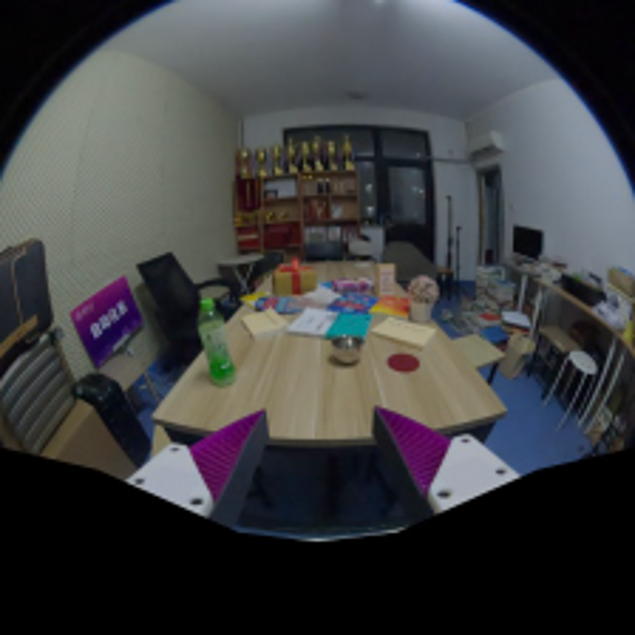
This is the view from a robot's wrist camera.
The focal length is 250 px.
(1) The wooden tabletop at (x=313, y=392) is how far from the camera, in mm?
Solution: 561 millimeters from the camera.
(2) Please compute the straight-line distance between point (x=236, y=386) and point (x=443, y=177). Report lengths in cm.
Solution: Straight line: 404.9 centimeters.
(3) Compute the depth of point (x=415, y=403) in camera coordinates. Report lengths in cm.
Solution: Depth: 49.3 centimeters.
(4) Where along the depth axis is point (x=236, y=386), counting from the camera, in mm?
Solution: About 583 millimeters.
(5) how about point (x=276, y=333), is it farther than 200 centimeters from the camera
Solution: No
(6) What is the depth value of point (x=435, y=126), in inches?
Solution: The depth is 106.0 inches.
